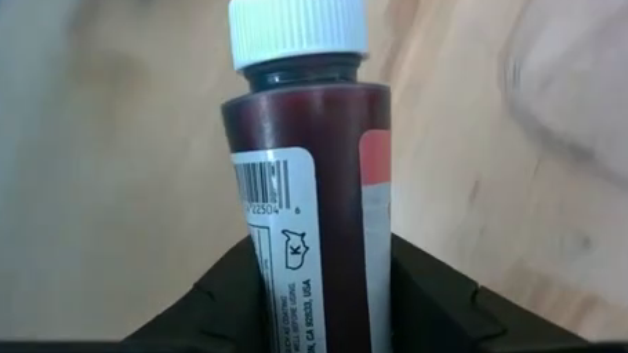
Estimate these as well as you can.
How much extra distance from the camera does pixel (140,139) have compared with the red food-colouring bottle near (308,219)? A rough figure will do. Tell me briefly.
Just about 8 centimetres.
